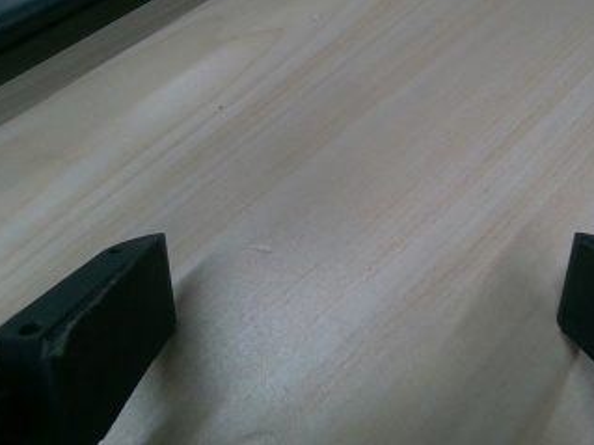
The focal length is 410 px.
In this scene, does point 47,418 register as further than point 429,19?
No

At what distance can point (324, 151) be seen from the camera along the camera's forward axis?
0.13m

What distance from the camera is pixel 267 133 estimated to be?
0.13m

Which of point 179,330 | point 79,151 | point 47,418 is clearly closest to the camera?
point 47,418

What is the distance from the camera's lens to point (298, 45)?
14.9 cm

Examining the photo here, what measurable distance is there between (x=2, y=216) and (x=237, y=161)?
7.1cm

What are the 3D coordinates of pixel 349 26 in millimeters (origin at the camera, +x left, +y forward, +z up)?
(-20, 153, 75)

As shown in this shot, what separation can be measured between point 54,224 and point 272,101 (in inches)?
3.02

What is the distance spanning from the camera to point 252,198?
0.12m

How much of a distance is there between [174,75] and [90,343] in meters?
0.11

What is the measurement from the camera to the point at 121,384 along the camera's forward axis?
0.07 metres

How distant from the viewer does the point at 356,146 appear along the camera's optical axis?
127 mm

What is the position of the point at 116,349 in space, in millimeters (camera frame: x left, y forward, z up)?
(30, 69, -21)

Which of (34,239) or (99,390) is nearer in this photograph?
(99,390)

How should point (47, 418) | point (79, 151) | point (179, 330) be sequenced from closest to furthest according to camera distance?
point (47, 418) → point (179, 330) → point (79, 151)

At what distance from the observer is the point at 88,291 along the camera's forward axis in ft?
0.21

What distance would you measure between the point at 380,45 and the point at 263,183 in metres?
0.07

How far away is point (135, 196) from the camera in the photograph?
0.412 feet

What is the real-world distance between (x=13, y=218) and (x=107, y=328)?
0.08 meters

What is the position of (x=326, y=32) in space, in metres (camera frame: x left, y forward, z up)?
(-0.011, 0.151, 0.072)

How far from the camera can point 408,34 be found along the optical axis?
0.15 meters

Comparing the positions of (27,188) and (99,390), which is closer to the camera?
(99,390)

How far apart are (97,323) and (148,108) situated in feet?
0.31
